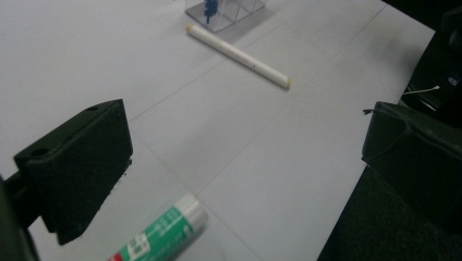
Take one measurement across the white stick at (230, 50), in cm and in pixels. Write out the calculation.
Real size ≈ 14.6 cm
Endpoints: (187, 26), (290, 84)
Apparent size = √((290 − 187)² + (84 − 26)²) = 118 px
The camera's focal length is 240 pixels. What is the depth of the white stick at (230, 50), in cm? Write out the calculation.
Depth = focal length × real size ÷ apparent size = 240 × 14.6 ÷ 118 = 29.7 cm
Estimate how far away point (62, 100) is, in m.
0.212
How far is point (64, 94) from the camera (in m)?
0.216
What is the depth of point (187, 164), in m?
0.208
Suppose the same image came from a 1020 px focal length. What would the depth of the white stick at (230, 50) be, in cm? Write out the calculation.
Depth = focal length × real size ÷ apparent size = 1020 × 14.6 ÷ 118 = 126.2 cm
